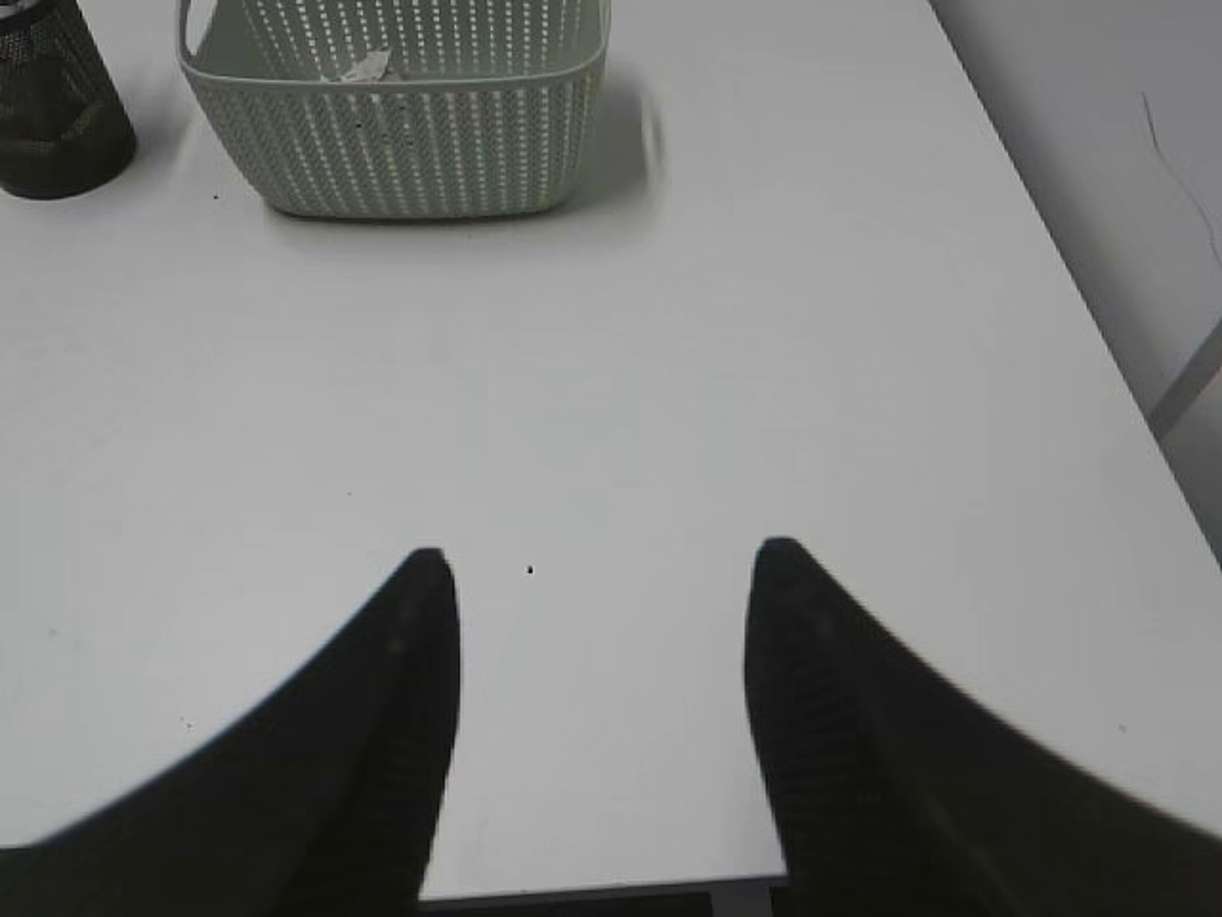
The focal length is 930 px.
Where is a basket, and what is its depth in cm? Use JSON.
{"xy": [472, 125], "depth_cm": 44.0}
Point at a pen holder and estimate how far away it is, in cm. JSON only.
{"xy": [65, 128], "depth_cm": 49.1}
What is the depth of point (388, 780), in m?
0.087
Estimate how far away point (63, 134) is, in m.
0.491
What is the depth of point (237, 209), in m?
0.504
